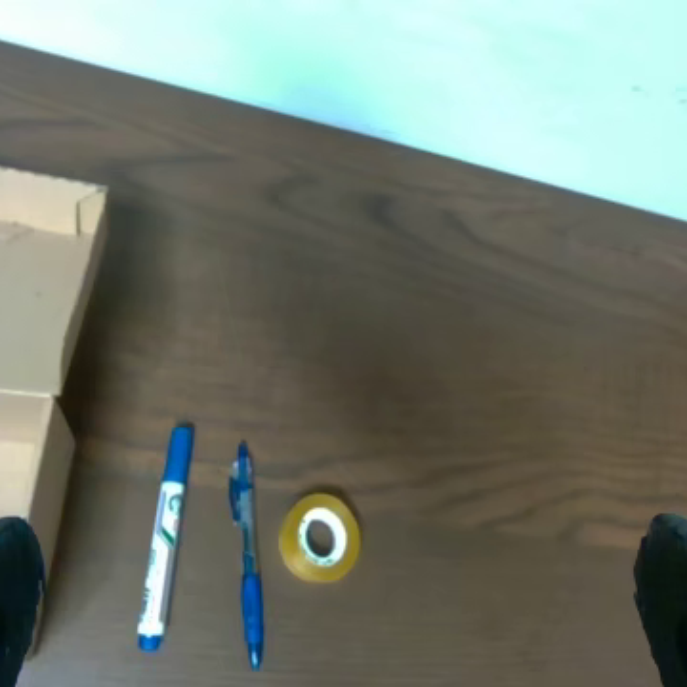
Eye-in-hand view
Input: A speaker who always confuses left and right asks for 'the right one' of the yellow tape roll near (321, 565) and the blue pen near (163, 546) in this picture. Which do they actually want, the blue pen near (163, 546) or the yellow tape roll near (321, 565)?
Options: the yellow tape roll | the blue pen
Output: the blue pen
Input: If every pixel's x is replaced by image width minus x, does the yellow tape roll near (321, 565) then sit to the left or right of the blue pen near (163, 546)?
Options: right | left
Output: left
